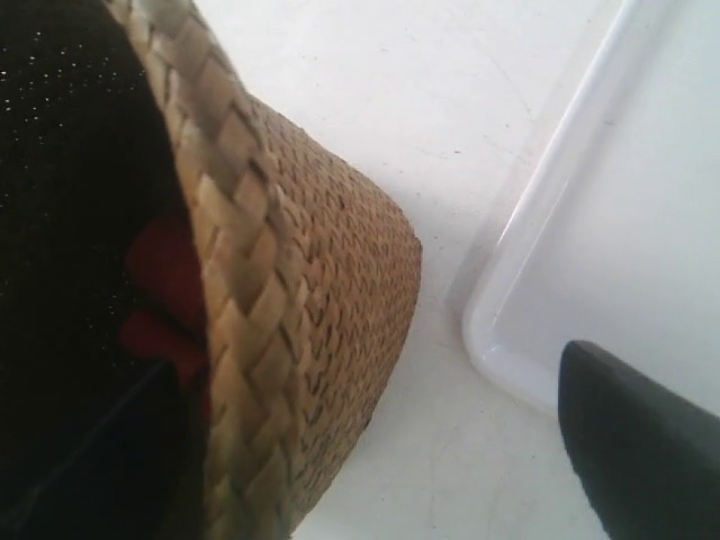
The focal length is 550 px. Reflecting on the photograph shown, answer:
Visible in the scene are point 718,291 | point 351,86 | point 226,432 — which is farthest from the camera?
point 351,86

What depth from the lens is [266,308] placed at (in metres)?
0.084

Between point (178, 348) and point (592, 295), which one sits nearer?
point (592, 295)

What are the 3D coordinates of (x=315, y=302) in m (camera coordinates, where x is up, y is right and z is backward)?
(-0.014, -0.011, -0.139)

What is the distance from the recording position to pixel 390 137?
0.319m

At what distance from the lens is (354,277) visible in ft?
0.589

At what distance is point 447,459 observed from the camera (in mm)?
302

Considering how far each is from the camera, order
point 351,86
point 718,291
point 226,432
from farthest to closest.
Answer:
1. point 351,86
2. point 718,291
3. point 226,432

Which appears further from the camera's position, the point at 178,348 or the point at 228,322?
the point at 178,348

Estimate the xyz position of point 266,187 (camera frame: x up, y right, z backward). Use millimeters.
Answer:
(9, -15, -89)

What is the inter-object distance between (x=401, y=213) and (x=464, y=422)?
118 mm

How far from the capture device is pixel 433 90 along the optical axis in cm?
31.3

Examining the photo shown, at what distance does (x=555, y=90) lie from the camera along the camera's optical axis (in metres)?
0.296

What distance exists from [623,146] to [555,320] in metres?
0.095

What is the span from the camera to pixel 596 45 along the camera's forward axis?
0.953ft

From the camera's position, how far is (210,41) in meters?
0.091

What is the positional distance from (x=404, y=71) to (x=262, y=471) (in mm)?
275

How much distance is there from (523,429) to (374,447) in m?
0.082

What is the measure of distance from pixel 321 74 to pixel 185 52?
254mm

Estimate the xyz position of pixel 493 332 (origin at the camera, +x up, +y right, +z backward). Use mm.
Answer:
(-46, 72, -299)

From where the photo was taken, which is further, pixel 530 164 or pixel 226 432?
pixel 530 164

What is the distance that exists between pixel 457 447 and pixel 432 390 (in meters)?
0.032

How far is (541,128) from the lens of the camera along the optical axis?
0.973 feet
